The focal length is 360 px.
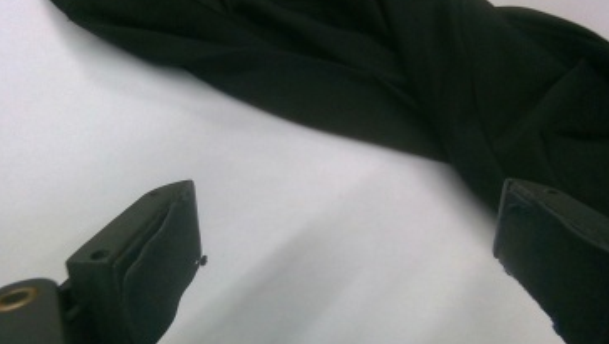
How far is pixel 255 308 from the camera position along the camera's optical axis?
0.135 m

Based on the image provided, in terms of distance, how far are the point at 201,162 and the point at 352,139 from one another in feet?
0.240

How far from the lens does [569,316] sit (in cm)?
6.9

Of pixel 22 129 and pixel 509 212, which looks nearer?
pixel 509 212

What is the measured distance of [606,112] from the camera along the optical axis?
0.605 feet

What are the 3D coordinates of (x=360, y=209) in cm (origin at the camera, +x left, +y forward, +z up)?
(-2.5, 16.0, -1.7)

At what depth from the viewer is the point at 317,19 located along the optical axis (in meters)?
0.215

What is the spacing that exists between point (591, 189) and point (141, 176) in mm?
208

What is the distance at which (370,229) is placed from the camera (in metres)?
0.155

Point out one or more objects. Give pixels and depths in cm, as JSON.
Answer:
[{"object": "garment", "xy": [460, 75], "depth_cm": 18.2}]

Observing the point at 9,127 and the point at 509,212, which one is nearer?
the point at 509,212

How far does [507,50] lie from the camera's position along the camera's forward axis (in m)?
0.183

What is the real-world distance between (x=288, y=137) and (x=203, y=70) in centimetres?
6.1

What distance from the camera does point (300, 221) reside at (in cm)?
15.5

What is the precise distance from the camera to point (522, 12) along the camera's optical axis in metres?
0.197

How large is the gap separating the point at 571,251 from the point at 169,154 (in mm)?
153

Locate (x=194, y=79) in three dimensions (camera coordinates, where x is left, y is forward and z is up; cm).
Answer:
(5.9, 19.6, 5.0)

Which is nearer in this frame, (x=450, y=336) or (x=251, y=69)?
(x=450, y=336)
